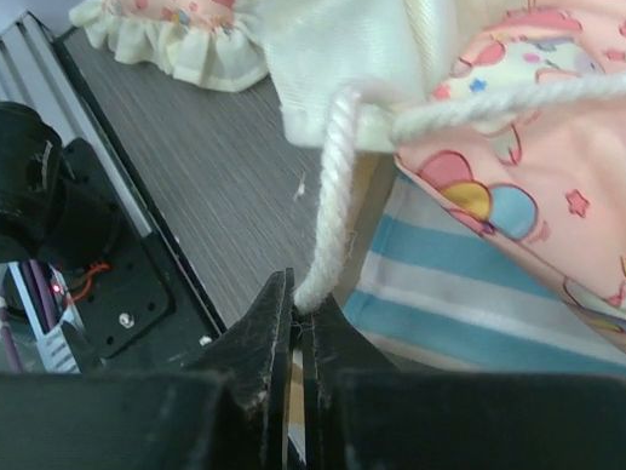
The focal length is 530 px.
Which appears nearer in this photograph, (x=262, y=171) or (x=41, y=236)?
(x=41, y=236)

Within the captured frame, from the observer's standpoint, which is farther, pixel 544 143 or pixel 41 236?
pixel 41 236

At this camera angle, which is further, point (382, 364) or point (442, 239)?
point (442, 239)

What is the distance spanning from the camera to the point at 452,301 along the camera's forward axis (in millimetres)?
224

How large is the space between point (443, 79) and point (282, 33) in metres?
0.05

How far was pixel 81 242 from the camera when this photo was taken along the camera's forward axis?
1.244 ft

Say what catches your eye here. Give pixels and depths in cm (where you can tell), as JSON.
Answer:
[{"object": "white twisted cord", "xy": [337, 179]}, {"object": "mattress", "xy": [470, 288], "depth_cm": 22.4}]

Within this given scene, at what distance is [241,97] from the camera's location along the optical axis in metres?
0.43

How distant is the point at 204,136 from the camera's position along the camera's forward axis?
431 millimetres

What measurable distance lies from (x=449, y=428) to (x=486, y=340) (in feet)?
0.63

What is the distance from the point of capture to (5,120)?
309 millimetres

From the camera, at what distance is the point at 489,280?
0.22 metres

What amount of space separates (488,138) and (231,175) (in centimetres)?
29.0

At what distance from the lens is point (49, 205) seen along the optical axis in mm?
324

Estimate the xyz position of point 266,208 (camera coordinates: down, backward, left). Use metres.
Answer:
(-0.019, -0.388, 0.034)

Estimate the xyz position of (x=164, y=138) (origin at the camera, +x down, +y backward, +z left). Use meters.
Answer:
(-0.082, -0.444, 0.127)

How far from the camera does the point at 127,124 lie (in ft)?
1.52

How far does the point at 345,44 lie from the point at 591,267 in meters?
0.09
